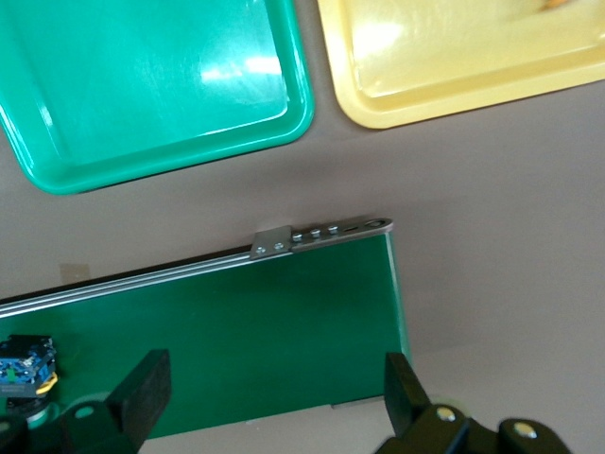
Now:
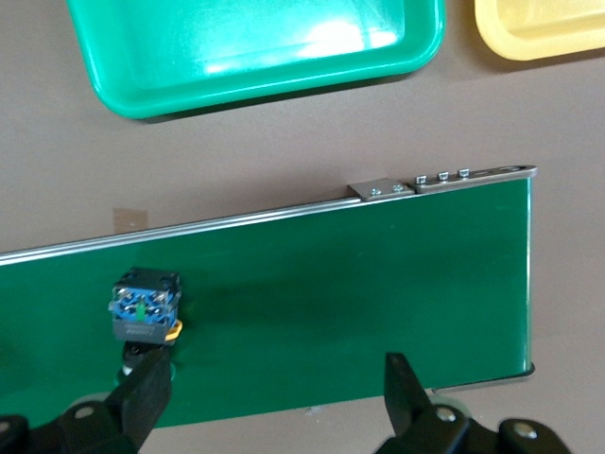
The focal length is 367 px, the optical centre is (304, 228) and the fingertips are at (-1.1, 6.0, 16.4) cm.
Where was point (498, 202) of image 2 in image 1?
[363, 254]
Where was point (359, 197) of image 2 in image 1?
[249, 253]
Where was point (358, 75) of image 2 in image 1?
[248, 147]
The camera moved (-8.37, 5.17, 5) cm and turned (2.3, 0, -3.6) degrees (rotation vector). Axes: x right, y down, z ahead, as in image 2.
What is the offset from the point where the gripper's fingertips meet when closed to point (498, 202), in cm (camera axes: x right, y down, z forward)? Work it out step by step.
In image 1: (363, 254)
Lens distortion: small
Corrected for the turn = (363, 254) rotated by (-2.3, 0, 3.6) degrees = (361, 273)
Disparity in x = 361 - 498 = -137 px
Pixels from centre = 361 - 304 = 57 px
Depth = (focal length · move right - pixels from centre · move ahead) / disparity = (367 · (-8.37) - 57 · 5) / (-137) = (-3071.79 - 285) / (-137) = -3356.79 / (-137) = 24.5 cm
Right of the camera ≈ 13.1 cm
Down from the camera ≈ -1.7 cm
From the fingertips = (right, down, depth) - fingertips = (13.1, -1.7, 24.5) - (-1.1, 6.0, 16.4) = (14.2, -7.7, 8.1) cm
Between the fingers? no
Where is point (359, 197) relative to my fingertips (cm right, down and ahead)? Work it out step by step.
In image 1: (249, 253)
Lens distortion: small
Corrected for the turn = (249, 253) rotated by (-2.3, 0, 3.6) degrees = (247, 264)
Disparity in x = 247 - 359 = -112 px
Pixels from centre = 247 - 304 = -57 px
Depth = (focal length · move right - pixels from centre · move ahead) / disparity = (367 · (-8.37) - (-57) · 5) / (-112) = (-3071.79 - (-285)) / (-112) = -2786.79 / (-112) = 24.9 cm
Right of the camera = (x - centre x) · depth / focal length = (359 - 304) · 24.9 / 367 = 3.7 cm
Down from the camera = (y - centre y) · depth / focal length = (197 - 228) · 24.9 / 367 = -2.1 cm
From the fingertips = (right, down, depth) - fingertips = (3.7, -2.1, 24.9) - (-1.1, 6.0, 16.4) = (4.8, -8.1, 8.5) cm
Between the fingers? no
